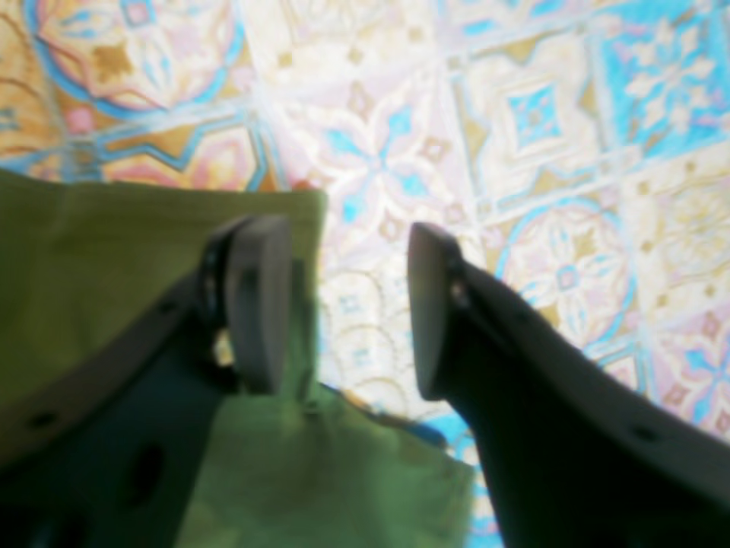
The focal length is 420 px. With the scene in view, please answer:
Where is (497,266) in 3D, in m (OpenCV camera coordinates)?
(0.069, -0.004, 0.224)

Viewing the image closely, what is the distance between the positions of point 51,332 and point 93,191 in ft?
0.196

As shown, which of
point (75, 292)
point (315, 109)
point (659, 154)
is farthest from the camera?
point (659, 154)

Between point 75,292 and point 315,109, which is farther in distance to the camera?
point 315,109

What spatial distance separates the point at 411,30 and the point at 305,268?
0.127 m

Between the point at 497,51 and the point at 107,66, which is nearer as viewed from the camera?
the point at 107,66

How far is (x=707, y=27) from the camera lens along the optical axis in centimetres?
24.9

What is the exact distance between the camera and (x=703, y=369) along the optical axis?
261mm

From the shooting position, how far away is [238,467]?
19.2 centimetres

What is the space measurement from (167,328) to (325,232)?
0.129 metres

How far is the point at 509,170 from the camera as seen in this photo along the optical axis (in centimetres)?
22.2

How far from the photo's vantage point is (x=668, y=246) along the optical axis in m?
0.249

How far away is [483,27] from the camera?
215 mm

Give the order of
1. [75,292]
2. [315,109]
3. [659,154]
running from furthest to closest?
[659,154] → [315,109] → [75,292]

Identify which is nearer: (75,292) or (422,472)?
(75,292)

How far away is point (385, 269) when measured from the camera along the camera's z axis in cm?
20.8

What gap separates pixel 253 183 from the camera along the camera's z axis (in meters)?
0.189

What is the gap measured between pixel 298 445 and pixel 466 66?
205mm

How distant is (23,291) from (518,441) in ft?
0.605

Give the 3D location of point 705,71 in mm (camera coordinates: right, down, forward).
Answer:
(196, -117, 250)

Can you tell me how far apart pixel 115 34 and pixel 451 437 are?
247 mm

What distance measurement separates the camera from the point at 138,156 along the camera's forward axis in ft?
0.579

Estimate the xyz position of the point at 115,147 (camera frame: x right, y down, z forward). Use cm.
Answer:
(-10.8, -5.5, 17.4)
